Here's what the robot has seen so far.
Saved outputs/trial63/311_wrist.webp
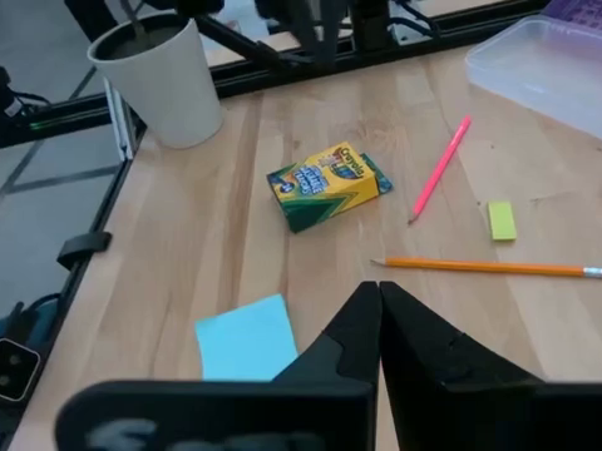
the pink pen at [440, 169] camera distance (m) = 0.414
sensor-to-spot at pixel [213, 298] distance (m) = 0.390
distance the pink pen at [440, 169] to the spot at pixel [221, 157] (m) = 0.279
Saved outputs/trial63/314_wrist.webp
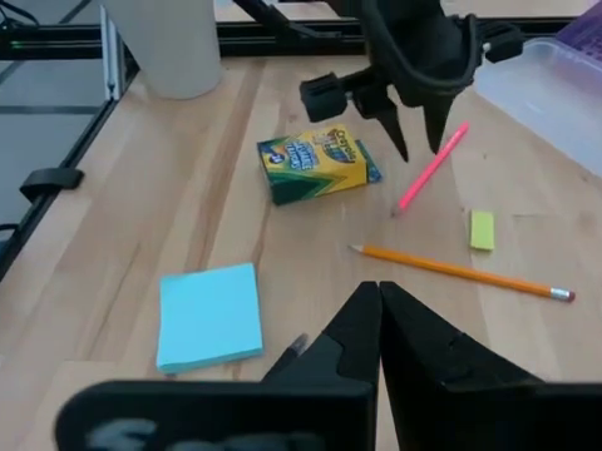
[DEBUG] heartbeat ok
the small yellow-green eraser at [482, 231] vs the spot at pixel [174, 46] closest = small yellow-green eraser at [482, 231]
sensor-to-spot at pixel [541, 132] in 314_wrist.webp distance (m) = 0.434
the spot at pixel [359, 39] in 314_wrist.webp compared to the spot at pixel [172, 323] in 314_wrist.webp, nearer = spot at pixel [172, 323] in 314_wrist.webp
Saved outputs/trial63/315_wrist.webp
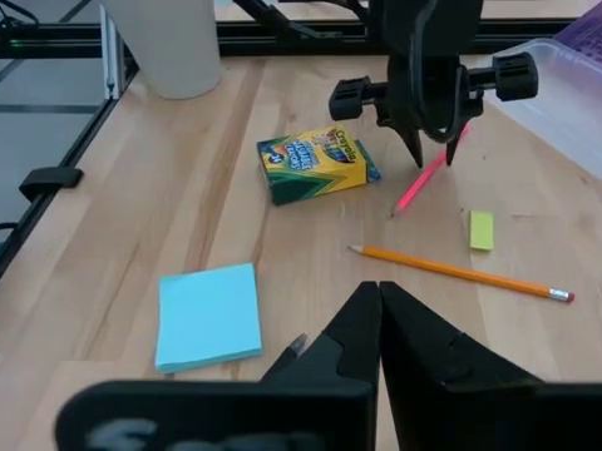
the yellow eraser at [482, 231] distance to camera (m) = 0.357
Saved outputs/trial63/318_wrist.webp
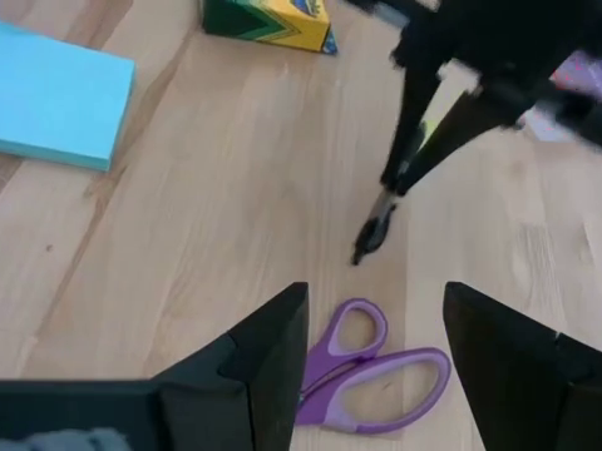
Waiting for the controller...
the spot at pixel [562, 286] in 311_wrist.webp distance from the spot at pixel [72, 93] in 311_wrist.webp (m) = 3.093
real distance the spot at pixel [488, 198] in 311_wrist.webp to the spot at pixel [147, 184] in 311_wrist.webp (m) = 0.412
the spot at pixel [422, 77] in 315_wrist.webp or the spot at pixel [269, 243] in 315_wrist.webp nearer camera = spot at pixel [422, 77] in 315_wrist.webp
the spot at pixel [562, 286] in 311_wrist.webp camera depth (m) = 0.301
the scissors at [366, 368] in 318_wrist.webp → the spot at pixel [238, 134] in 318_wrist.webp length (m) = 0.174
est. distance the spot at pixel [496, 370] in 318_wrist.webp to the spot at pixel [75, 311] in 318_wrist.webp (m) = 0.194
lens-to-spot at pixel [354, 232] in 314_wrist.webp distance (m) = 0.379
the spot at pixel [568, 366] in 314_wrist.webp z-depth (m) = 0.277
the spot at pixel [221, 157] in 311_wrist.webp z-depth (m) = 0.538
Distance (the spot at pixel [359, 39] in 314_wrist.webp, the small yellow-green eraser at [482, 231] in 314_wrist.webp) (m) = 0.353
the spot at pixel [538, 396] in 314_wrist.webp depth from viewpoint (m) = 0.034
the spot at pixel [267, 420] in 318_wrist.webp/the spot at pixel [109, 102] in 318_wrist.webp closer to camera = spot at pixel [267, 420] in 318_wrist.webp
